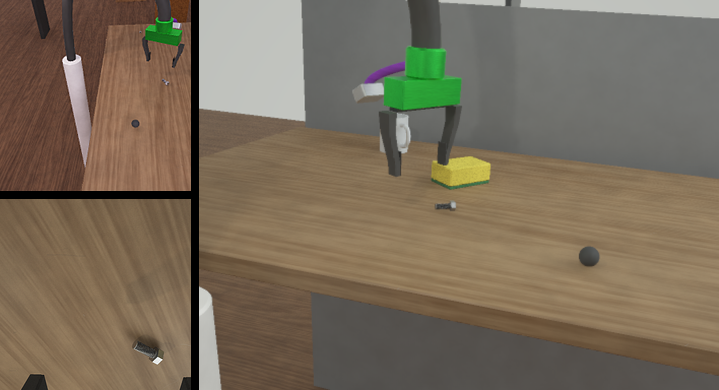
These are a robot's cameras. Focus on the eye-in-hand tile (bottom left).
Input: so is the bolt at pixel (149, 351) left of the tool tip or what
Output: No.
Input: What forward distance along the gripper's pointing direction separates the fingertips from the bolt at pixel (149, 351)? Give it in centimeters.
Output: ~6.0 centimeters.
